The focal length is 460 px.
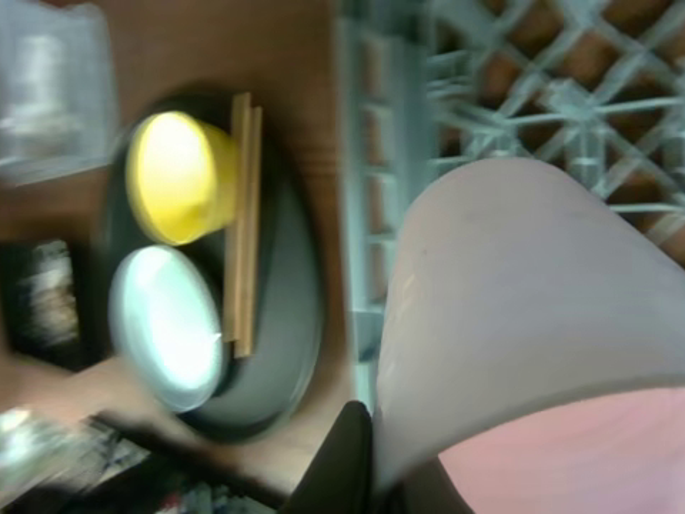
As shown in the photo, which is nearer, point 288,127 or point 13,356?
point 288,127

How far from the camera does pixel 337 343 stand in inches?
16.08

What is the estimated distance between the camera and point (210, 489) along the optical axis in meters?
0.528

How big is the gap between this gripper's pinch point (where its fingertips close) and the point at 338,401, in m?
0.336

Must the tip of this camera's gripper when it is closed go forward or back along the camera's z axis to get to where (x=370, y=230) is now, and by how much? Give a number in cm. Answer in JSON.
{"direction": "forward", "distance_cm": 16.9}

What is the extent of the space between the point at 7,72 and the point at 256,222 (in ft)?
1.389

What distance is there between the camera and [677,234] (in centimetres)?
24.3

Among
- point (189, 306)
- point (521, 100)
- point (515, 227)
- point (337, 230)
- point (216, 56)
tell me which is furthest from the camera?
point (189, 306)

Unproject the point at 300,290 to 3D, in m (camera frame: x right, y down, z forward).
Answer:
(-0.037, 0.030, 0.424)

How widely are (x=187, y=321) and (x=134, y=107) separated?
0.257 meters

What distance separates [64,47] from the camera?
0.591 metres

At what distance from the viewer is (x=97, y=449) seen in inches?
26.83

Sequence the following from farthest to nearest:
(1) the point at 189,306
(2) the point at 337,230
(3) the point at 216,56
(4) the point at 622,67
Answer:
(1) the point at 189,306, (3) the point at 216,56, (2) the point at 337,230, (4) the point at 622,67

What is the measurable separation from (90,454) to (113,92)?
509mm

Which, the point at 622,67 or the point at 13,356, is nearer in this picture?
the point at 622,67

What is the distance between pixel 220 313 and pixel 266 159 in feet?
0.538

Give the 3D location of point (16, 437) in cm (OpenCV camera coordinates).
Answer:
(-59.2, 32.9, 88.4)

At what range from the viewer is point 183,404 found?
1.776 feet

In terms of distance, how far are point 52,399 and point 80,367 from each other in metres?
0.212

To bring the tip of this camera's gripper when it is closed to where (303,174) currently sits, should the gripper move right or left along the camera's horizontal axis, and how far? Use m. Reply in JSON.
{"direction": "left", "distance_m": 0.041}

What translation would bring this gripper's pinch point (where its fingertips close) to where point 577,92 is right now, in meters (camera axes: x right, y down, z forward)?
(0.130, -0.130, 0.163)

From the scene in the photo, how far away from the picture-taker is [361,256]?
260 millimetres

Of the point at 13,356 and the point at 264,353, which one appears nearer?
the point at 264,353

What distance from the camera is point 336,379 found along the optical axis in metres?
0.415

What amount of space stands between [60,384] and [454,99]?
770 millimetres

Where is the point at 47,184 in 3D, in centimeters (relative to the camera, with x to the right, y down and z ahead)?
(-43.3, -10.7, 71.3)

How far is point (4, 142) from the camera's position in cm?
61.4
